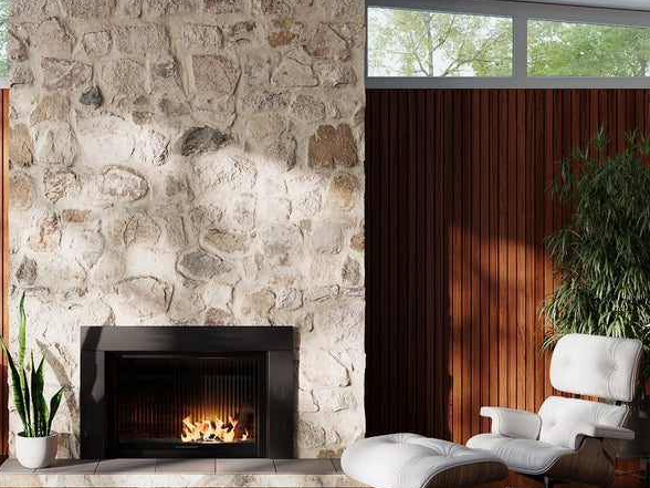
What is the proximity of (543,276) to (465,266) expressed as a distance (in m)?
0.49

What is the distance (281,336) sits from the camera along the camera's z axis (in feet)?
17.0

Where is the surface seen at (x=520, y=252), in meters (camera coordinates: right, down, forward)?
(1.22, 0.06, 5.86)

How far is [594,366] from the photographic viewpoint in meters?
4.68

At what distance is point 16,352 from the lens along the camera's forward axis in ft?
17.1

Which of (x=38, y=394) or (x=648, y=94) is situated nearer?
(x=38, y=394)

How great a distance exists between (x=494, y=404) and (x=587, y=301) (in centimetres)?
93

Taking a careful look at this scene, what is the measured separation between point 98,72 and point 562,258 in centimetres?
294

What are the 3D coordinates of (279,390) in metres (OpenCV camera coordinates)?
(-0.27, 0.84, 5.19)

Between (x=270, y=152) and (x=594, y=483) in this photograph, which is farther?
(x=270, y=152)

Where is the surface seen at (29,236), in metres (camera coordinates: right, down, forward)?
(-1.69, -0.05, 5.01)

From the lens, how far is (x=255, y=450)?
5211 mm

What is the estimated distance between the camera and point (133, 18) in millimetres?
5076

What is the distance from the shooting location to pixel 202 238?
16.8 ft

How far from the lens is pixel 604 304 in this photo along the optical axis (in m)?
5.38

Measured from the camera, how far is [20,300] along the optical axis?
499 centimetres

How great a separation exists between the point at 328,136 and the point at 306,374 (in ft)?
4.51

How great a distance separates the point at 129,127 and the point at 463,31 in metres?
2.24

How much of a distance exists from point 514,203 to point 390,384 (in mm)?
1384

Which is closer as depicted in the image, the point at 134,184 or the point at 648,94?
the point at 134,184

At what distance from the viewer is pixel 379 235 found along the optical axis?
573 cm
